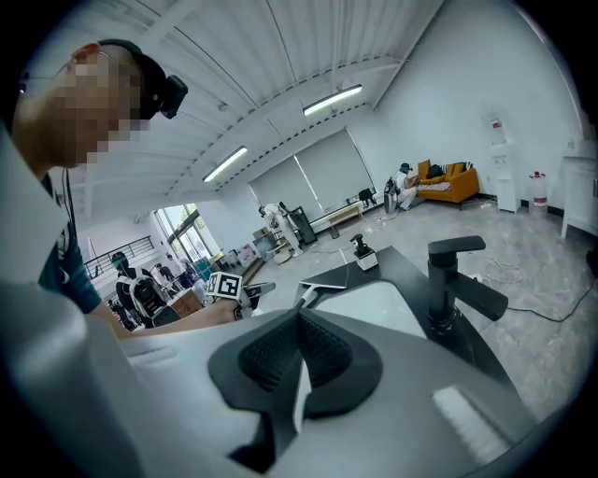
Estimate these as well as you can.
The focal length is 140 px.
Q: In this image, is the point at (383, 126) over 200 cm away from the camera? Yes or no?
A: Yes.
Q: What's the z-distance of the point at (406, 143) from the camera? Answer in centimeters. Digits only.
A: 277.4
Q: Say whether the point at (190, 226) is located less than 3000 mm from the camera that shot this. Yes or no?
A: No.
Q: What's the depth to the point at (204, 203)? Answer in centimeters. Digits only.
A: 495.2
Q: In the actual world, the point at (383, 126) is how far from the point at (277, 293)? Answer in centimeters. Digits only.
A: 551.9
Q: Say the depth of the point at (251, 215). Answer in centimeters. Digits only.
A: 487.0
